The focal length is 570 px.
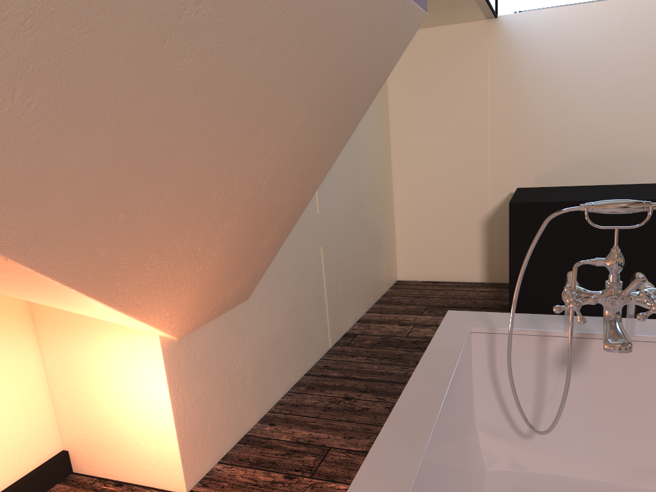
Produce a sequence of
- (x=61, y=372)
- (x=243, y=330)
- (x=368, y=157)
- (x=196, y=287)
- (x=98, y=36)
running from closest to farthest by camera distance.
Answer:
(x=98, y=36)
(x=196, y=287)
(x=61, y=372)
(x=243, y=330)
(x=368, y=157)

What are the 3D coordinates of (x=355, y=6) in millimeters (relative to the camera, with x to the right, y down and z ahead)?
(65, -625, 1351)

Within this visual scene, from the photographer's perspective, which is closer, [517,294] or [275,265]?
[517,294]

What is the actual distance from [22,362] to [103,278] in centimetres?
106

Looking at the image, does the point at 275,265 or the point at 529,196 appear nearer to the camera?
the point at 275,265

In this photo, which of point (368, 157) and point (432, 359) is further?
point (368, 157)

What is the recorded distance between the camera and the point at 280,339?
106 inches

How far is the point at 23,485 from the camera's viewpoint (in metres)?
2.01

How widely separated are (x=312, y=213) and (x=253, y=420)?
3.68 ft

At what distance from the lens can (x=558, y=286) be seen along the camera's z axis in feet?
10.5

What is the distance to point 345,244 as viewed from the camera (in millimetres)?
3501

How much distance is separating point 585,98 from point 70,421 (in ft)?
12.1

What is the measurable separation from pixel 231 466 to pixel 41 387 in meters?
0.76

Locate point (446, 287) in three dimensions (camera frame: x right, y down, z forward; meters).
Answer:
(0.91, 0.15, 4.38)

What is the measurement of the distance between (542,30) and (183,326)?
333 centimetres

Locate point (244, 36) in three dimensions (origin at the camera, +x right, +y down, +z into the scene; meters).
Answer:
(-0.15, -0.43, 1.04)

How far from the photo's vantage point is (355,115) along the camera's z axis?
192cm

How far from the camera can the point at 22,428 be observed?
79.5 inches

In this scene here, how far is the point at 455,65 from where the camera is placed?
13.6 ft

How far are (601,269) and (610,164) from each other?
1203 millimetres

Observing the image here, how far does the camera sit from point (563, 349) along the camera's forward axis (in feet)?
4.87

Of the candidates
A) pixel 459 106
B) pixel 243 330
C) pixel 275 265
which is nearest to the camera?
pixel 243 330

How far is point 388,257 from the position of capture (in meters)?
4.43
